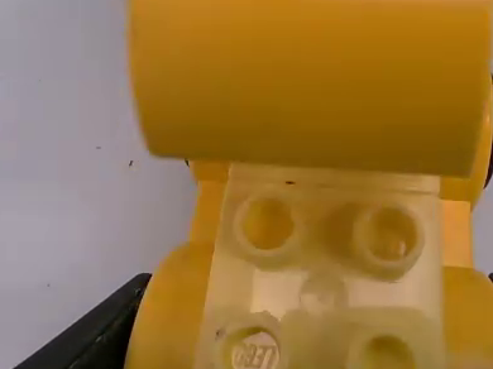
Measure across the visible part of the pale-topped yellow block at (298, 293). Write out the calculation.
True size ≈ 3.1 cm
Endpoints: (206, 293), (443, 293)
Apparent size = 443 − 206 = 237 px
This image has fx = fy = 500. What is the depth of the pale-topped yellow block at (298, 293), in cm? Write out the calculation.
Distance from the camera = focal length × true size / apparent size = 500 × 3.1 / 237 = 6.5 cm
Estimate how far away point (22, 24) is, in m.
0.137
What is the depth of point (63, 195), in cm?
11.4
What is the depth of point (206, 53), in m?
0.045
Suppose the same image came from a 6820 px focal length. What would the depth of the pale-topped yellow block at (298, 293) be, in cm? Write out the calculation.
Distance from the camera = focal length × true size / apparent size = 6820 × 3.1 / 237 = 89.2 cm
